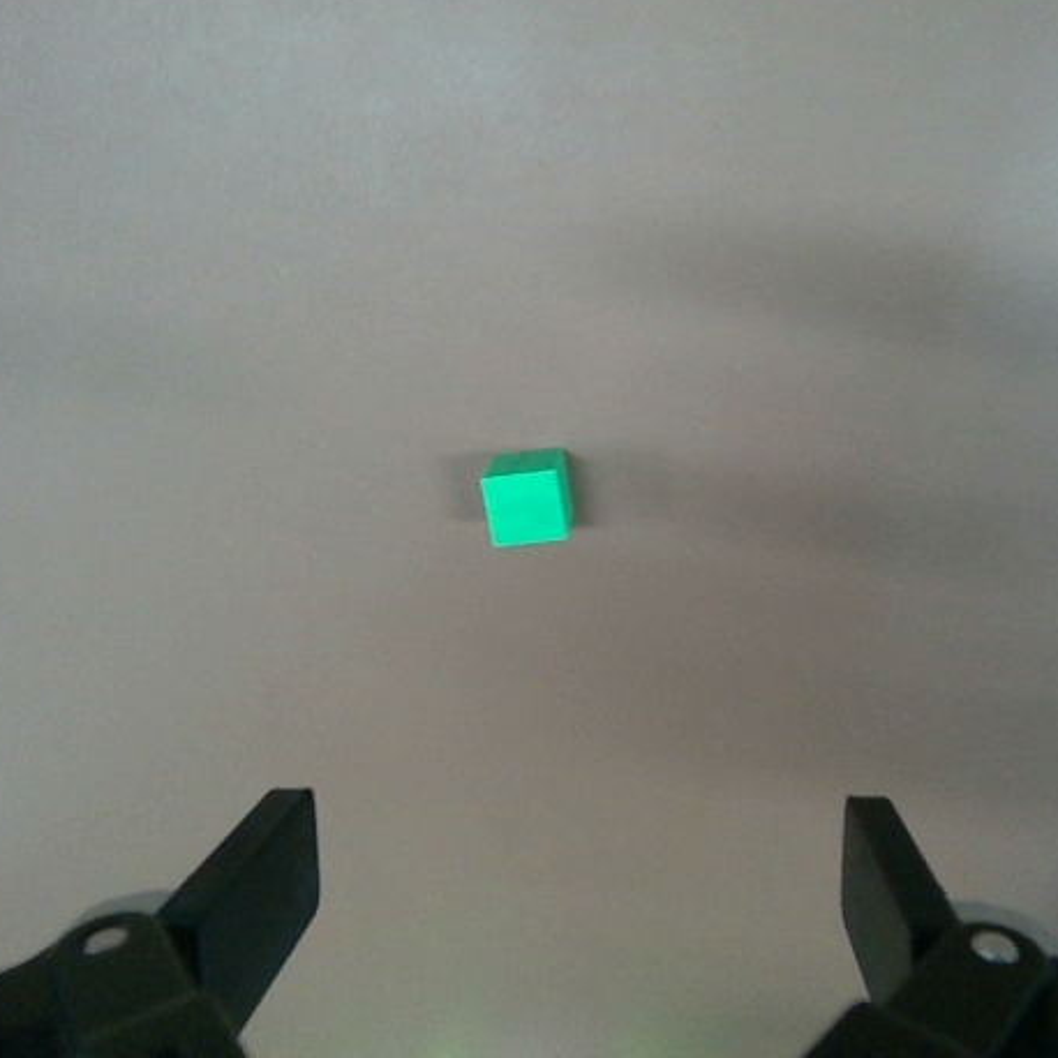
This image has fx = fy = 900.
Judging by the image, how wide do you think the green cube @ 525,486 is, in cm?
It's about 3.9 cm across.

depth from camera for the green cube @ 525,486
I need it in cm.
Its depth is about 40.8 cm.

